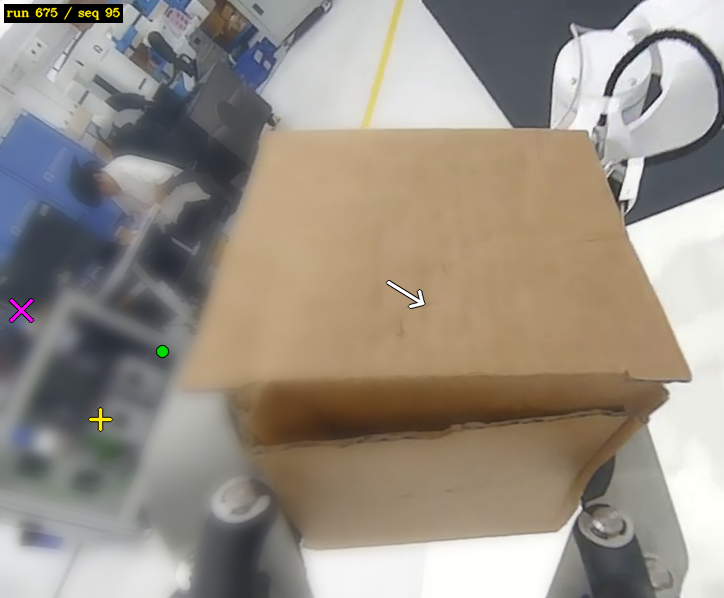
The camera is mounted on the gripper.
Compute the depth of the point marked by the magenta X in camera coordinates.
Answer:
Roughly 3.24 meters.
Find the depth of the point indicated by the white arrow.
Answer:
Roughly 0.09 meters.
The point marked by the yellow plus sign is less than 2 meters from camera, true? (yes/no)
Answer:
No.
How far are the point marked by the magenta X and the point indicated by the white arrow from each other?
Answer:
Roughly 3.77 meters.
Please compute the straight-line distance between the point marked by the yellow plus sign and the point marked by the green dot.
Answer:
Roughly 0.60 meters.
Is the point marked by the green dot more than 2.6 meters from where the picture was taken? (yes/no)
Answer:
Yes.
